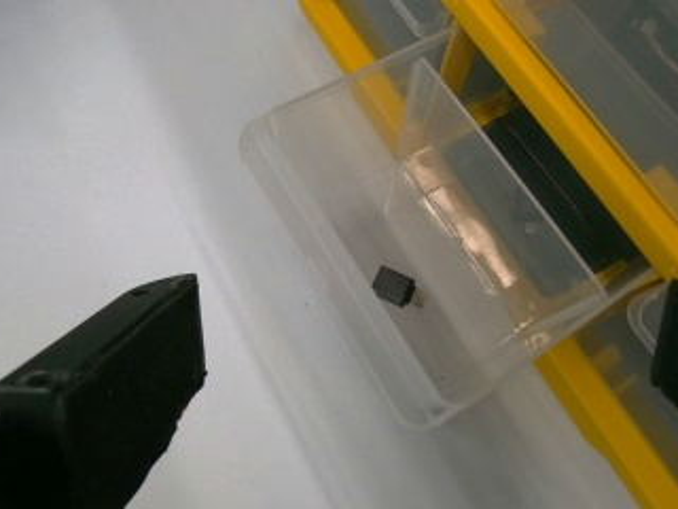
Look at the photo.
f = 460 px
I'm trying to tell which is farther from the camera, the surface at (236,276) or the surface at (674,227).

The surface at (236,276) is the farther one.

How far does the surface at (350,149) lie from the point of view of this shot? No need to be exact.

It's roughly 22 cm from the lens.

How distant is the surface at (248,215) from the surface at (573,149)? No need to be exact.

~17 cm

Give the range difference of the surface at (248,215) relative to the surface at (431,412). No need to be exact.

About 13 cm further away.

